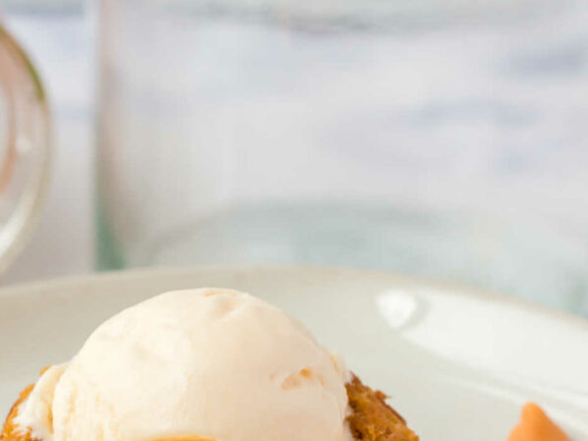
Find the distance between the vanilla ice cream scoop at pixel (x=199, y=424) and the camera. Answer in a sentence.
The camera is separated from the vanilla ice cream scoop at pixel (x=199, y=424) by 31.9 cm.
How far into the scene is point (x=169, y=351), counting from the camera? Answer in a sentence.
The depth at point (x=169, y=351) is 32.7 cm.
Between the vanilla ice cream scoop at pixel (x=199, y=424) and point (x=353, y=425), what's the distance? Answer in a sentence.
From the vanilla ice cream scoop at pixel (x=199, y=424) to point (x=353, y=425) it is 3.0 cm.
What is the direct line distance between point (x=249, y=419) and point (x=276, y=336)? Answer in a sentence.
Point (x=249, y=419) and point (x=276, y=336) sit about 1.7 cm from each other.
Point (x=276, y=336) — depth? Answer in a sentence.
The camera sees point (x=276, y=336) at a depth of 33.0 cm.
What is the distance between the camera and point (x=249, y=419)? Answer in a sentence.
Relative to the camera, point (x=249, y=419) sits at a depth of 32.0 cm.
